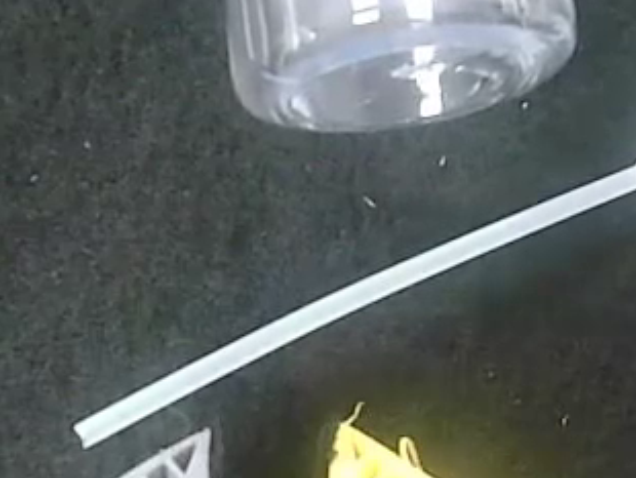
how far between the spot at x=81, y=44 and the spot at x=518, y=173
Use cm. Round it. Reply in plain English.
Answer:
A string stretched from the spot at x=81, y=44 to the spot at x=518, y=173 would measure 7 cm.
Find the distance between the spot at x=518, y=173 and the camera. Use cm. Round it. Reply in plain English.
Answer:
From the viewpoint of this photo, the spot at x=518, y=173 is 14 cm away.
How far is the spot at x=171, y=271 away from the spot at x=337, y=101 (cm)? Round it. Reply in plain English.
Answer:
The real-world distance between the spot at x=171, y=271 and the spot at x=337, y=101 is approximately 3 cm.
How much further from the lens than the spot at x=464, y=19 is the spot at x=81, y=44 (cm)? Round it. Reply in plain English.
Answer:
Relative to the camera, the spot at x=81, y=44 is deeper than the spot at x=464, y=19 by 3 cm.
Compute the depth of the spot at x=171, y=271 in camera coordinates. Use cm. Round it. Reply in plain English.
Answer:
The distance from the camera to the spot at x=171, y=271 is 13 cm.
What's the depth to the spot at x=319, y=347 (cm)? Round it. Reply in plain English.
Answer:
The camera sees the spot at x=319, y=347 at a depth of 13 cm.
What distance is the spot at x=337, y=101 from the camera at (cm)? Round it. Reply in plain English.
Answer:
The depth of the spot at x=337, y=101 is 12 cm.
